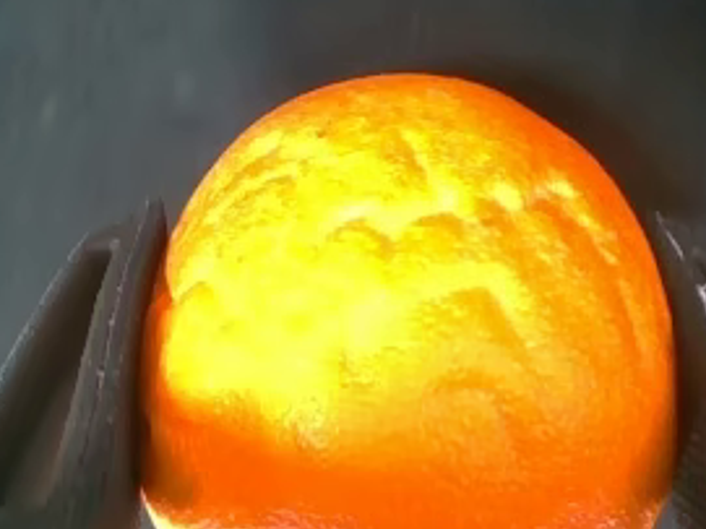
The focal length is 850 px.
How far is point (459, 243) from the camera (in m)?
0.090
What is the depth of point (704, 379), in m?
0.096
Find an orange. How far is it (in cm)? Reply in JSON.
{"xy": [410, 342], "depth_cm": 8.7}
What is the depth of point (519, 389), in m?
0.088
